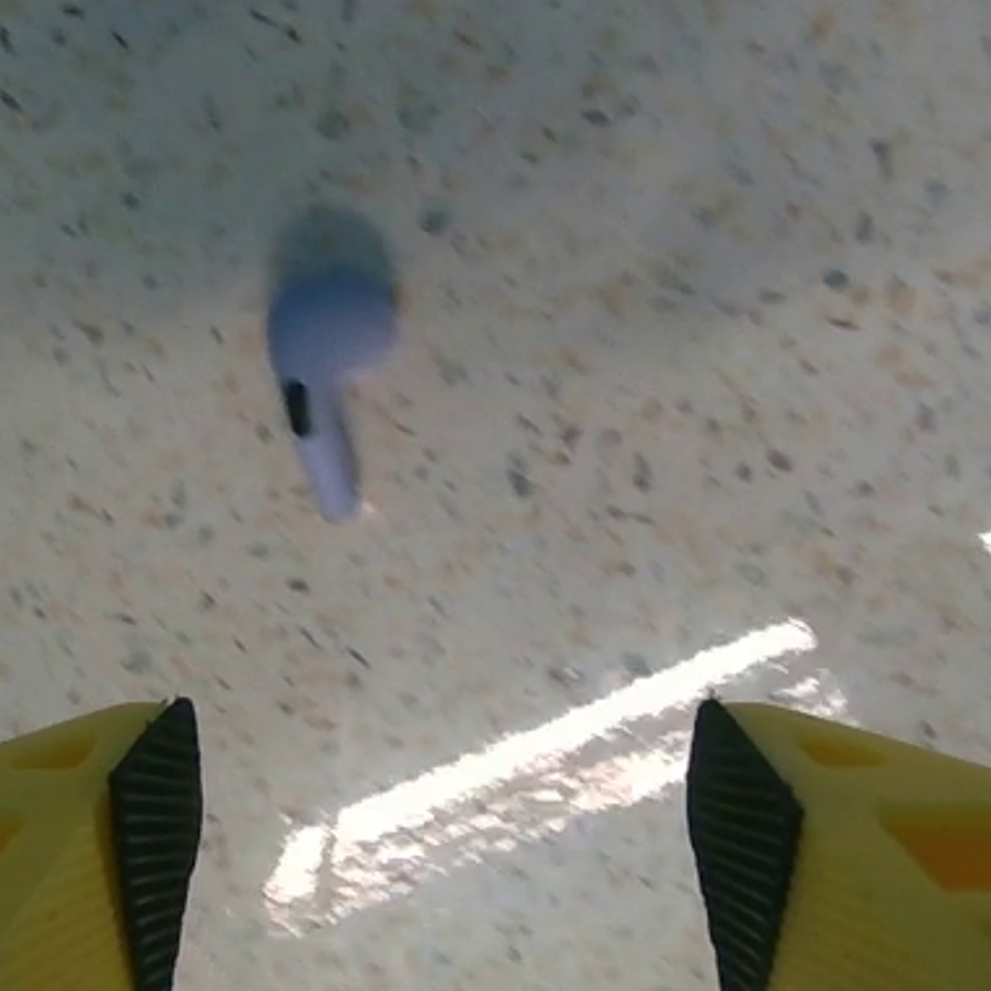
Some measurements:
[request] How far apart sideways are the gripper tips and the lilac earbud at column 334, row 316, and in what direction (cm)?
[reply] 1.3 centimetres left.
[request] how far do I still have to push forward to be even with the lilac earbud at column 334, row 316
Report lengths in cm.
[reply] 4.5 centimetres.
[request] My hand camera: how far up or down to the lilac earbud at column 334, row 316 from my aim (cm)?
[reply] 2.5 centimetres up.
